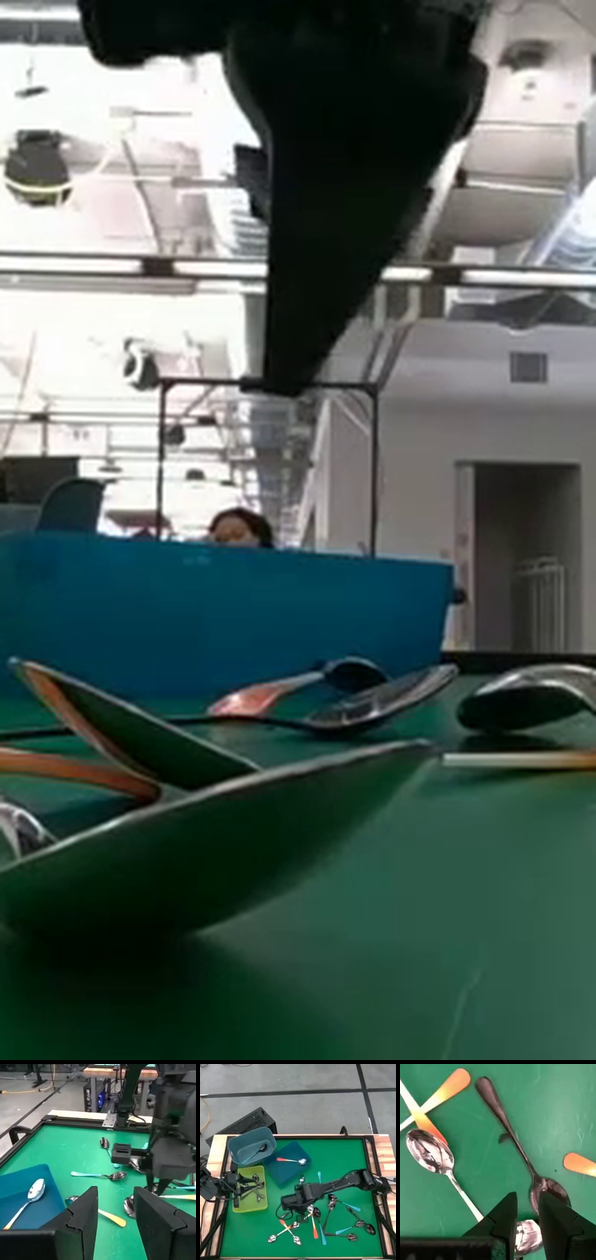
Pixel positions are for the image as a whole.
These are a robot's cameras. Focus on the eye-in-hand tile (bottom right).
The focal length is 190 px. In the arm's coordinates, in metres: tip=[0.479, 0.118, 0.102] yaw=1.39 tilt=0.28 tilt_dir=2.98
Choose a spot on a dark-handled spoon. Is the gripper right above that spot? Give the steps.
Dark-handled spoon: at (503, 1120)
Spot straight below the gripper: (516, 1177)
Gap right in the image ≈ -0.015 m
Gap up in the image ≈ 0.061 m
Image right, in the arm's axes = (cos(yaw), sin(yaw)) = (cos(1.39), sin(1.39)) = (0.180, 0.984)
Image up, in the arm's axes = (-sin(yaw), cos(yaw)) = (-0.984, 0.180)
Move = gap right * image right + gap up * image up = -0.015 * (0.180, 0.984) + 0.061 * (-0.984, 0.180) = (-0.063, -0.004) m
Target = tip + move = (0.479, 0.118) + (-0.063, -0.004) = (0.416, 0.114) m
Distance to move = sqrt((-0.063)^2 + (-0.004)^2) = 0.063 m
Lined up (within 0.02 m)? 0.063 >= 0.02, so no
